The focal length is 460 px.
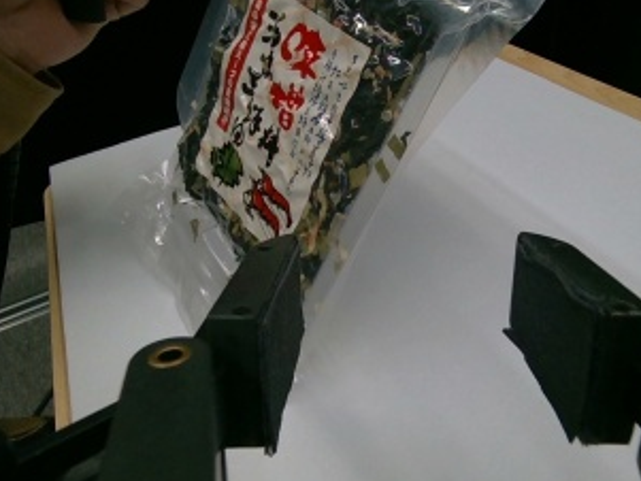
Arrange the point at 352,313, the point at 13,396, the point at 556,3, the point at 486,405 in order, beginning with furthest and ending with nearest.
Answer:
the point at 556,3 > the point at 13,396 > the point at 352,313 > the point at 486,405

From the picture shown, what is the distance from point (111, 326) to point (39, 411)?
3.180 ft

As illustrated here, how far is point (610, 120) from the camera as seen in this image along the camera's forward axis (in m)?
0.414

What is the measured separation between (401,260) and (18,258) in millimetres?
1523

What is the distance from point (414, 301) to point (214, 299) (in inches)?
5.30

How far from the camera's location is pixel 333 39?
21.4cm

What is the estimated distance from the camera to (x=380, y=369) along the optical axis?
259 millimetres

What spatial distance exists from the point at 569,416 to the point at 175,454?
0.062 metres

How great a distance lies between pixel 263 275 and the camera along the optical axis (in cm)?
8.5

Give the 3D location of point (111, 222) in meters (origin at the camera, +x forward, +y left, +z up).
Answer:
(0.403, 0.172, 0.015)

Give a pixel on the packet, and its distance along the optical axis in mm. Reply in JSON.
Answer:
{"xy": [311, 118], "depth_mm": 224}

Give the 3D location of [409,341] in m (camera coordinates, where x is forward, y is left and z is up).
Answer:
(0.268, -0.053, -0.059)

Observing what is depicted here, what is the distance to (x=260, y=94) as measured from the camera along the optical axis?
0.250m

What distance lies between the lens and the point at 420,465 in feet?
0.722

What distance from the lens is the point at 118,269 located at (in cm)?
35.8

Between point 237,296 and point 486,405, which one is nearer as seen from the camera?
point 237,296

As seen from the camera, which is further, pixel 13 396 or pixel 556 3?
pixel 556 3

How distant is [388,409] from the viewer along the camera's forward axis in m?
0.243
